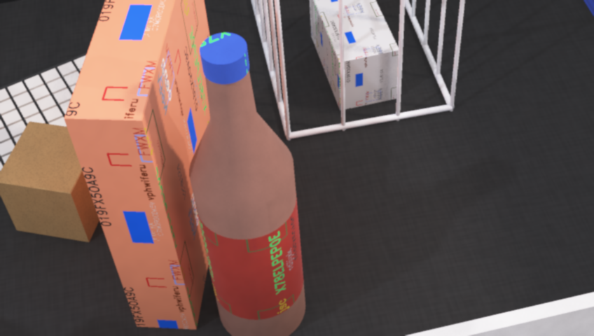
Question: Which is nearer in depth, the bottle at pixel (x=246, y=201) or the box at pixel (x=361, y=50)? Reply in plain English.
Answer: Between the bottle at pixel (x=246, y=201) and the box at pixel (x=361, y=50), the one closer to the camera is the bottle.

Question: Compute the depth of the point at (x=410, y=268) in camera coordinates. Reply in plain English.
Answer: The point at (x=410, y=268) has a depth from the camera of 827 mm.

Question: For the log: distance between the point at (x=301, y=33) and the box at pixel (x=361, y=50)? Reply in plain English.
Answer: The 3D distance between the point at (x=301, y=33) and the box at pixel (x=361, y=50) comes to 143 mm.

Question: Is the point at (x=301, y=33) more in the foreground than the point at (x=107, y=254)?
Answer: No

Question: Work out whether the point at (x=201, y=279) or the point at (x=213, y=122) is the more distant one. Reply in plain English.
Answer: Of the point at (x=201, y=279) and the point at (x=213, y=122), the one farther from the camera is the point at (x=201, y=279).

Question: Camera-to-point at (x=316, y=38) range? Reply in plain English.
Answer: The point at (x=316, y=38) sits 1008 mm from the camera.

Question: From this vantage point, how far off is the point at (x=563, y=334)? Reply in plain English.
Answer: The point at (x=563, y=334) sits 675 mm from the camera.

